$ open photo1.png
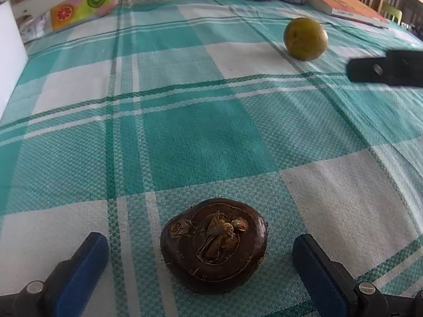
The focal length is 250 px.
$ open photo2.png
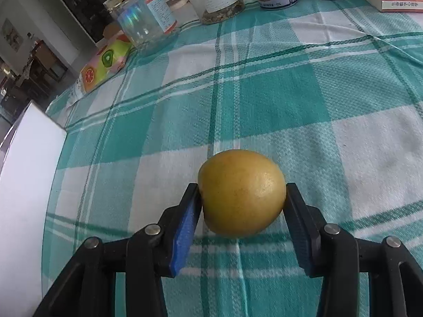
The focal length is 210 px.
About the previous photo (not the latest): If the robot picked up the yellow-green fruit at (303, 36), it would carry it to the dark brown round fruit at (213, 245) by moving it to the left in the frame.
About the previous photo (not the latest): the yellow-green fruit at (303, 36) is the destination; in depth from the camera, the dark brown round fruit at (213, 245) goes farther
